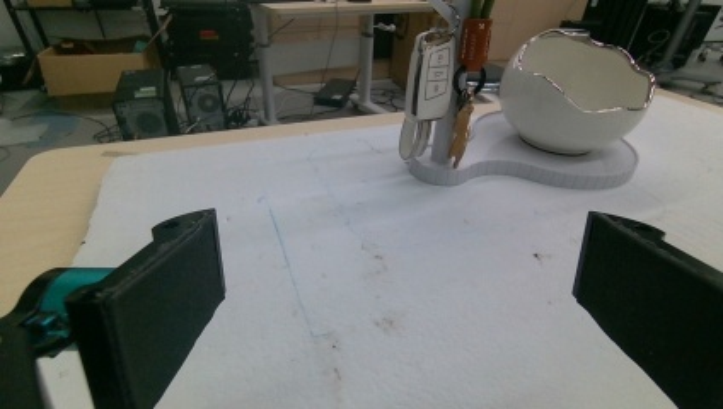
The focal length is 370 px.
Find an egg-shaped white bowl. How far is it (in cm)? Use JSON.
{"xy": [575, 87], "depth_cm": 40.2}
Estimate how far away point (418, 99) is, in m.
0.281
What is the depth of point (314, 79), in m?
2.638
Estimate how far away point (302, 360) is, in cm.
19.2
